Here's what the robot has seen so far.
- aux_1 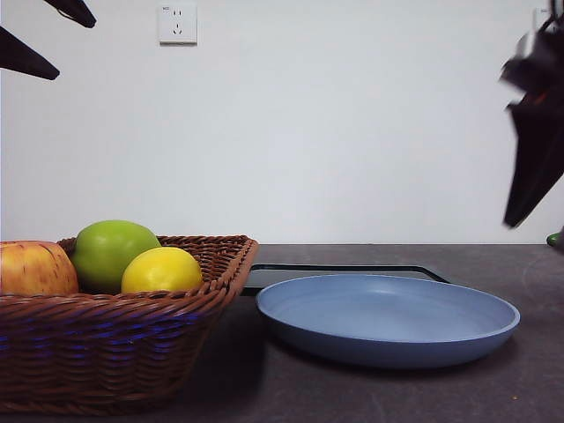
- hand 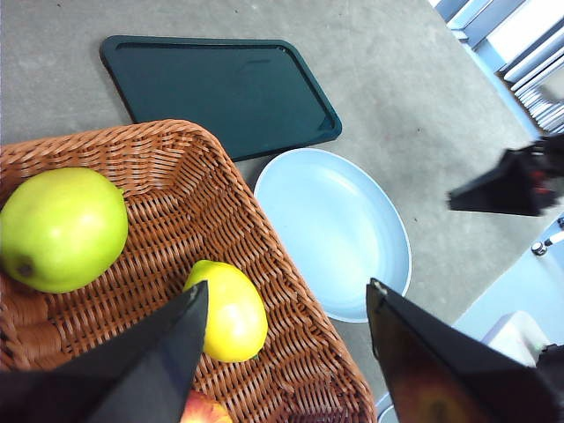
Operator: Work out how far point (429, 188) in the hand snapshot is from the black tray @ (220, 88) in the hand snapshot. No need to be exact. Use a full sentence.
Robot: The vector from point (429, 188) in the hand snapshot to the black tray @ (220, 88) in the hand snapshot has a length of 13in.
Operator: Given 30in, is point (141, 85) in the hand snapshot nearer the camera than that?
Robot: Yes
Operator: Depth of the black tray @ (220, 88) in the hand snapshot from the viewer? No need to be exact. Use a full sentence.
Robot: The estimated depth of the black tray @ (220, 88) in the hand snapshot from the camera is 18in.
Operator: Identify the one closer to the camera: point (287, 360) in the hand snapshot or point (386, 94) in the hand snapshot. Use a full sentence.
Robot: Looking at point (287, 360) in the hand snapshot and point (386, 94) in the hand snapshot, what sits nearer the lens is point (287, 360) in the hand snapshot.
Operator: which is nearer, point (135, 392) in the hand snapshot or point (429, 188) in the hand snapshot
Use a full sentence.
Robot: Between point (135, 392) in the hand snapshot and point (429, 188) in the hand snapshot, the one closer to the camera is point (135, 392) in the hand snapshot.
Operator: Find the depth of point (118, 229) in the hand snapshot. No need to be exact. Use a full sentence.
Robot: The range from the camera to point (118, 229) in the hand snapshot is 10in.
